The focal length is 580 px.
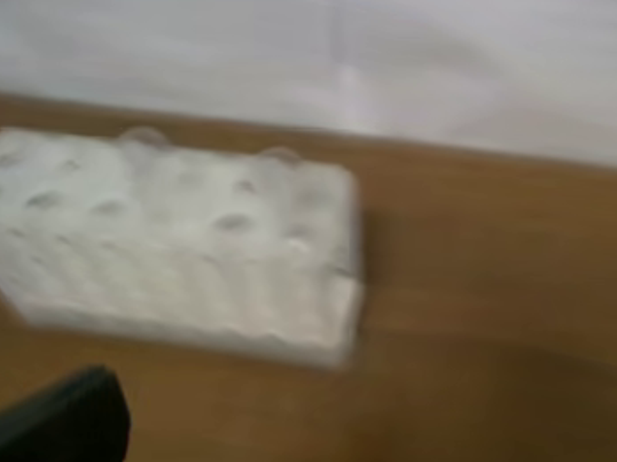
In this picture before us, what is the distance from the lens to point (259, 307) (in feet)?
0.932

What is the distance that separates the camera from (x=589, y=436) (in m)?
0.264

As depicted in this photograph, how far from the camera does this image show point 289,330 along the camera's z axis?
0.294 meters

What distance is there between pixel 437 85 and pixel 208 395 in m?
0.242

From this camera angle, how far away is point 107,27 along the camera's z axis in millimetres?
434

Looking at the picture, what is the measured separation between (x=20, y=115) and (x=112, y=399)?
0.448 meters

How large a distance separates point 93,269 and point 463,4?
25.5cm

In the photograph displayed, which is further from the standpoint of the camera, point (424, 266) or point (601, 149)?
point (601, 149)

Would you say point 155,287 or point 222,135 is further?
point 222,135

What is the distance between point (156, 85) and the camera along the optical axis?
460mm

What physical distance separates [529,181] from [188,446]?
270 millimetres

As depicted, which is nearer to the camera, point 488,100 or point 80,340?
point 80,340

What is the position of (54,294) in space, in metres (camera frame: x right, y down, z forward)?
(-0.128, 0.033, 0.322)

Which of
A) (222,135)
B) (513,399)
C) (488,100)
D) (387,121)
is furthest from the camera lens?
(222,135)

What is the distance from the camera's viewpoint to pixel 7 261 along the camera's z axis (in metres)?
0.306

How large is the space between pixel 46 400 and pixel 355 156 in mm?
344

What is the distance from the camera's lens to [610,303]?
31.3 cm

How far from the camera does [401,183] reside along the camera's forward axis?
0.398 metres

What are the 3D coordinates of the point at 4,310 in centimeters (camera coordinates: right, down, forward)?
(-16.8, 4.5, 35.8)

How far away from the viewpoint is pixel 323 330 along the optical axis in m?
0.289

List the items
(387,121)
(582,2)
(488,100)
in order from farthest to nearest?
(387,121), (488,100), (582,2)

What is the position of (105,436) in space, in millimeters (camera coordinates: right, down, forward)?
(-31, 33, 98)
